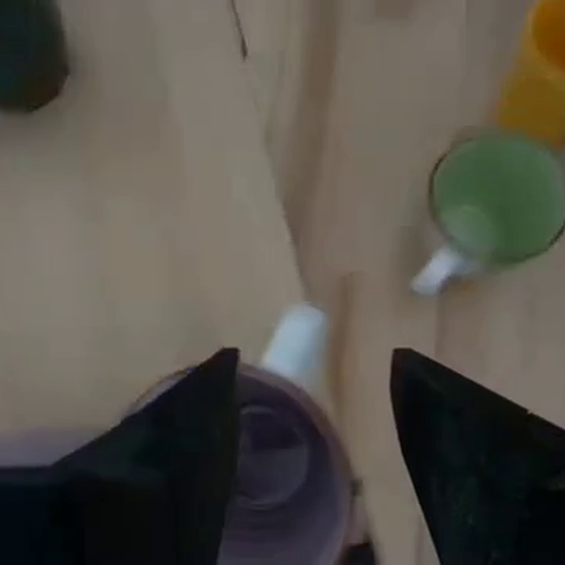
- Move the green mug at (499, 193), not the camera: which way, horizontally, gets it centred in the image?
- left
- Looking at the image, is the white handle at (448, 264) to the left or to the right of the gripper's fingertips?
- right
